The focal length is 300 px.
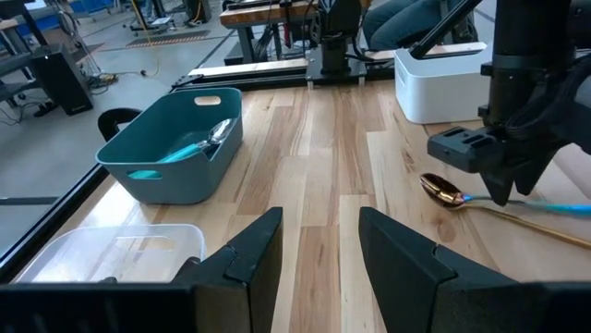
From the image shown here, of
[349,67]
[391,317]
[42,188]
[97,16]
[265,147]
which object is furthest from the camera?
[97,16]

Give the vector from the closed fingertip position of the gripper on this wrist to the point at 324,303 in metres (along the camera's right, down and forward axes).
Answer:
(0.014, 0.101, 0.156)

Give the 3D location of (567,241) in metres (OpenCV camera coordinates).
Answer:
(0.256, 0.069, 0.280)

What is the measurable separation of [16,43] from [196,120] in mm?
4050

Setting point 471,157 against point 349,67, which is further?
point 349,67

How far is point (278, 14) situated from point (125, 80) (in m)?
2.902

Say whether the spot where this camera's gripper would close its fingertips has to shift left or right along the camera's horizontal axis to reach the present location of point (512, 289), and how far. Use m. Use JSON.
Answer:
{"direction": "right", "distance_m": 0.020}

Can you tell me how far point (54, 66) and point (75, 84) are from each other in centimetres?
21.2

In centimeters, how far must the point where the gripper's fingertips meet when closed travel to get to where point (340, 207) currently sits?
25.1

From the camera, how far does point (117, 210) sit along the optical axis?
0.404 m

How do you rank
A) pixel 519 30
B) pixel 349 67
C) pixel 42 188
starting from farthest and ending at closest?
pixel 42 188
pixel 349 67
pixel 519 30

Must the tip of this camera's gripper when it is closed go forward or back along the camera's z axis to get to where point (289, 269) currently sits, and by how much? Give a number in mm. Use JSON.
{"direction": "forward", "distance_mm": 188}

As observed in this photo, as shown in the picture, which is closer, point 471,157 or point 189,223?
point 471,157

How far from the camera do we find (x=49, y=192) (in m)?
1.976

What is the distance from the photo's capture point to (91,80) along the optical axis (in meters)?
3.478

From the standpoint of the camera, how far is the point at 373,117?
1.670 feet

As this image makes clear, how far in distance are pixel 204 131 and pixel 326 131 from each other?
216mm

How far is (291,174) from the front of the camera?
1.371 feet

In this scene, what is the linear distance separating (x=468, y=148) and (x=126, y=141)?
41.7 cm

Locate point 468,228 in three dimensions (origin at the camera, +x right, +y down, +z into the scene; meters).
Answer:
(0.177, 0.061, 0.308)

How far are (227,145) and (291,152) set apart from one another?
9.6 cm

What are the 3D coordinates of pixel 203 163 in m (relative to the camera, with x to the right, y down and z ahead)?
(-0.112, -0.007, 0.357)

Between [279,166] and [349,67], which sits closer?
[279,166]

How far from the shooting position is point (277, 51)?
8.312ft

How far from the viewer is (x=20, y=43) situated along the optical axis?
10.451ft

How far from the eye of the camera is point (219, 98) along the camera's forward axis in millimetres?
519

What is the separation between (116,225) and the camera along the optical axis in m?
0.381
